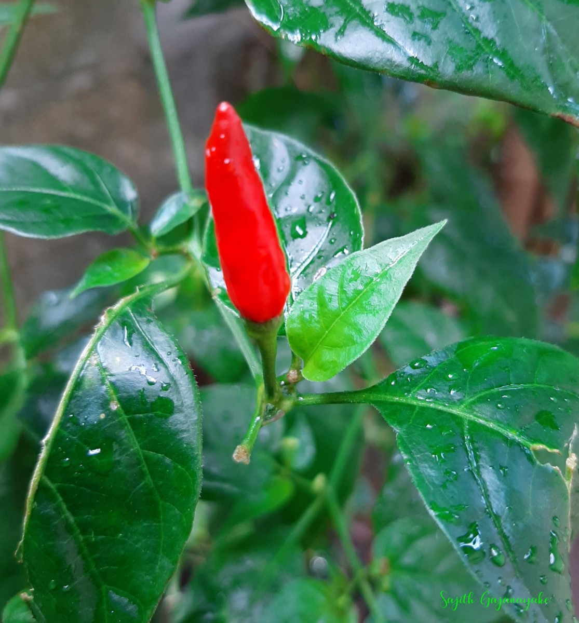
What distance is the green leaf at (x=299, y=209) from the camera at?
About 0.117 metres.

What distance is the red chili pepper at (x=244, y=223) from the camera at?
About 0.087 metres.

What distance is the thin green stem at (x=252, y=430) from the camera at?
About 0.098 metres.

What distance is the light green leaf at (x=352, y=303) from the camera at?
About 0.098 metres.

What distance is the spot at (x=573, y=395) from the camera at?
About 0.099 metres.

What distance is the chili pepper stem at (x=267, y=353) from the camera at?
About 0.098 metres.

